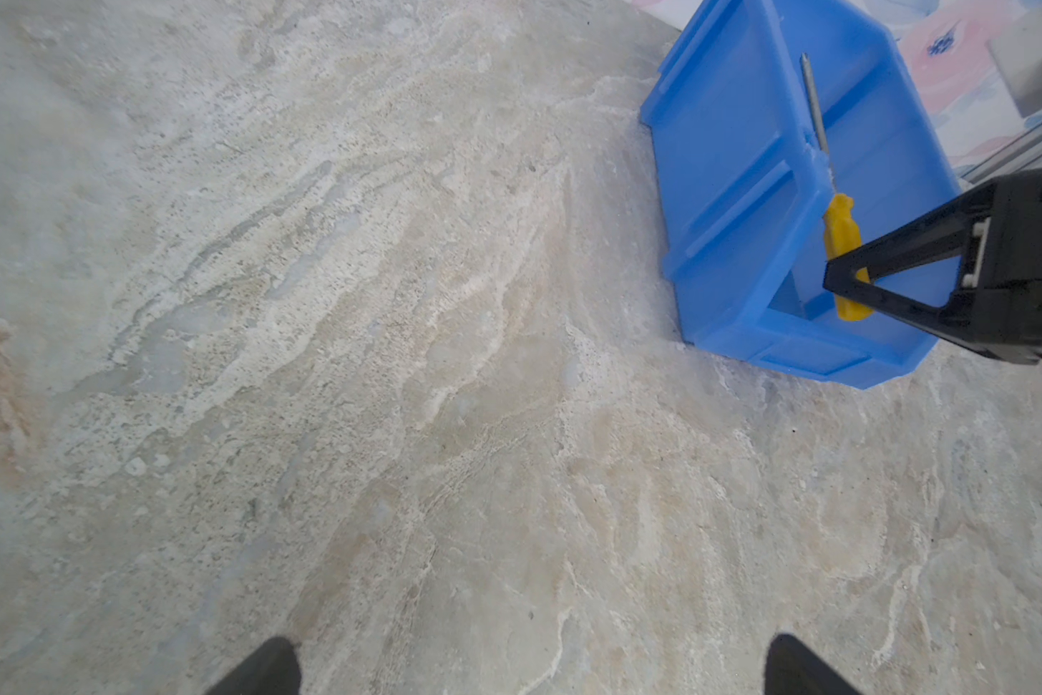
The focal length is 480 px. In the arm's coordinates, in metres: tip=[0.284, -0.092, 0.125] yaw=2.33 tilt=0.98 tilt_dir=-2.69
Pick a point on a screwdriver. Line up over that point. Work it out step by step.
Screwdriver: at (841, 229)
Spot straight below the gripper: (419, 636)
Gap right in the image ≈ 0.204 m
Gap up in the image ≈ 0.194 m
Image right, in the arm's axes = (cos(yaw), sin(yaw)) = (cos(2.33), sin(2.33)) = (-0.688, 0.725)
Image up, in the arm's axes = (-sin(yaw), cos(yaw)) = (-0.725, -0.688)
Move = gap right × image right + gap up × image up = 0.204 × (-0.688, 0.725) + 0.194 × (-0.725, -0.688) = (-0.281, 0.014) m
Goal = tip + move = (0.284, -0.092) + (-0.281, 0.014) = (0.003, -0.078) m
Distance to move = √((-0.281)² + 0.014²) = 0.281 m
Lined up to begin with (within 0.02 m)? 0.281 ≥ 0.02, so no
